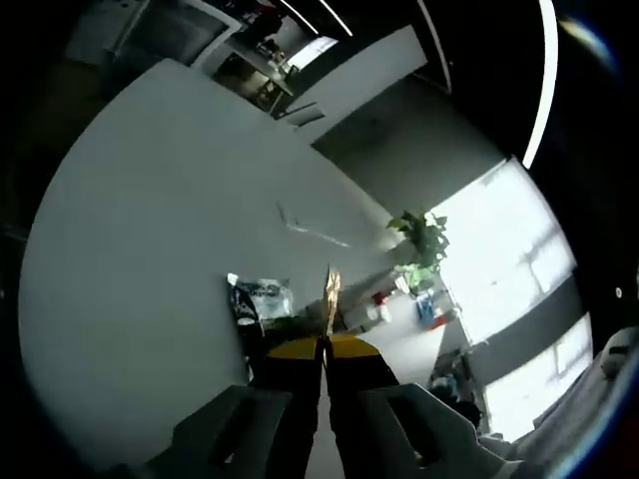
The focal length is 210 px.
Please compare the spot at column 379, row 96 and the spot at column 359, row 329 and say which is nearer to the camera. Tell me briefly.
Closer: the spot at column 359, row 329
I wonder if the spot at column 254, row 198 is further away from the camera than the spot at column 487, row 201. Reply YES or NO.
NO
Estimate how far from the lens the spot at column 217, row 160 is. Answer in m. Answer in a sentence.
I'd say 0.363 m.
Guess how far the spot at column 188, row 284 is from the lens. Answer in m. Tell me briefly.
Somewhere near 0.208 m.
Is the separation between the spot at column 313, row 216 and the camera under 0.2 m? Reply YES or NO.
NO
